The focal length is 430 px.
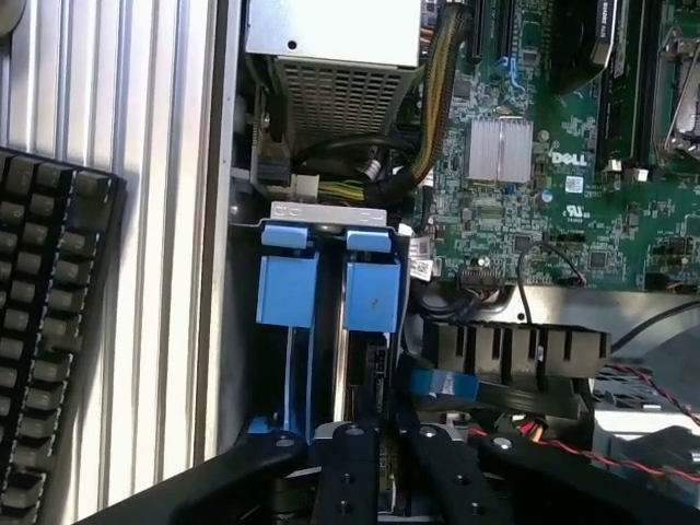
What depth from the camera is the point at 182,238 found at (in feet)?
1.048

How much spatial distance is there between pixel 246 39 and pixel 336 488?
0.148 m

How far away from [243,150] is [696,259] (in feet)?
1.100

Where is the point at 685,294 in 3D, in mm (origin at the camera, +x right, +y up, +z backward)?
(251, -20, -318)

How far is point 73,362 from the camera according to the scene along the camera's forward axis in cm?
29.7

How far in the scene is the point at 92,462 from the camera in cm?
32.1

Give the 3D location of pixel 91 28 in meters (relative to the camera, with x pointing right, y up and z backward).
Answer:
(-0.187, 0.173, -0.309)

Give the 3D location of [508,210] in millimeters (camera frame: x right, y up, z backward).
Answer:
(114, 41, -308)

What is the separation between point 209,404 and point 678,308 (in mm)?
296

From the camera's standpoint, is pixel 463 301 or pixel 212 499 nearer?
pixel 212 499

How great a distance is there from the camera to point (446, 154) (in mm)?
305

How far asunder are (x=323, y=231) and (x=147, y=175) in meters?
0.205

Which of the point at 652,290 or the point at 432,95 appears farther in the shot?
the point at 652,290

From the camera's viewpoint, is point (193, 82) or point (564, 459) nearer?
point (564, 459)

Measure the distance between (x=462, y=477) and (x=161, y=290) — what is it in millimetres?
285

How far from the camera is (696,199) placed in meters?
0.316

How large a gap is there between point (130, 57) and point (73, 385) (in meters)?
0.240

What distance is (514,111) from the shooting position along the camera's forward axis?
30.6cm

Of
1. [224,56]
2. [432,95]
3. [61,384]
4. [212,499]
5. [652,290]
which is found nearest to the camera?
[212,499]

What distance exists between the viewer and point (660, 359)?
0.278 m

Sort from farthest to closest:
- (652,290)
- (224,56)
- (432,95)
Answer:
(652,290) → (432,95) → (224,56)

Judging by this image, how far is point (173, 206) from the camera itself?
1.044 ft

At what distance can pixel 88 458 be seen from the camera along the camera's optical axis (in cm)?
32.0
